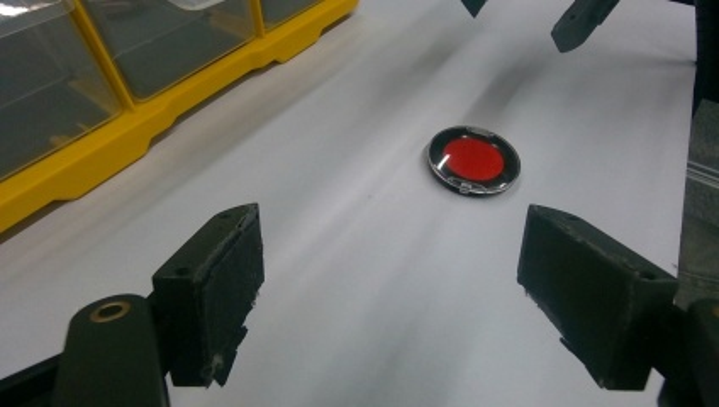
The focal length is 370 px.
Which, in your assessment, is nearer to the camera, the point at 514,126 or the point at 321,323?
the point at 321,323

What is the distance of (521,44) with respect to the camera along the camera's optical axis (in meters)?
0.365

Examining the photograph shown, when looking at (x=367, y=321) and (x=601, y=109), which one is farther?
(x=601, y=109)

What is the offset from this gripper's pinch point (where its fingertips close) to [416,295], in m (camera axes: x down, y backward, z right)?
(0.042, -0.083, 0.021)

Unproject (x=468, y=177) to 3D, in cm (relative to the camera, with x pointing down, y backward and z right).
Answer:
(-1.7, -24.0, 7.1)

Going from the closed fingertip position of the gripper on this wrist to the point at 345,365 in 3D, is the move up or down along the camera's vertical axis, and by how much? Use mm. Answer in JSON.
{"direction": "down", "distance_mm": 69}

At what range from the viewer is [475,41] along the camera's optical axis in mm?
366

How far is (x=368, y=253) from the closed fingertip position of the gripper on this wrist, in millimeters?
100

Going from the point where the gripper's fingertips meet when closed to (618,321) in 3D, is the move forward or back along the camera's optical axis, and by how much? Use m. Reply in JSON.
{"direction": "back", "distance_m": 0.045}

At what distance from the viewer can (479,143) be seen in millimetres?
260

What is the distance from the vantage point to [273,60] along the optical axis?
32.8cm

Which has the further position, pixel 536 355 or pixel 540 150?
pixel 540 150

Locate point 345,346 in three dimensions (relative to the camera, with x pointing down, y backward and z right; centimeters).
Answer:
(6.9, -17.8, -0.7)

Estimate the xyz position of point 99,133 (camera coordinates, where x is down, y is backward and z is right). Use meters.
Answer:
(-0.045, -0.230, -0.164)

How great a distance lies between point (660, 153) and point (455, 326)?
0.220 m

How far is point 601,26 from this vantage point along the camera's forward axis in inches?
15.58

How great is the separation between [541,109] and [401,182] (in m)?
0.149

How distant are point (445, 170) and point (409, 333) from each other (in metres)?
0.109

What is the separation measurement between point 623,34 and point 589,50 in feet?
0.192

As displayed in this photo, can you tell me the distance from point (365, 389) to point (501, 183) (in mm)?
149

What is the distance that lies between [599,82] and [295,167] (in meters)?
0.284

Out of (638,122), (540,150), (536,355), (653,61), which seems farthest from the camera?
(653,61)

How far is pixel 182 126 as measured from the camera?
10.74 inches

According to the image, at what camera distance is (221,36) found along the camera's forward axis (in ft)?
0.911

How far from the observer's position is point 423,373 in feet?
0.564

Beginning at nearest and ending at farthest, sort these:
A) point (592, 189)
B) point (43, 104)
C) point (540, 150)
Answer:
point (43, 104), point (592, 189), point (540, 150)

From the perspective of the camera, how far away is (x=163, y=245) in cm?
20.9
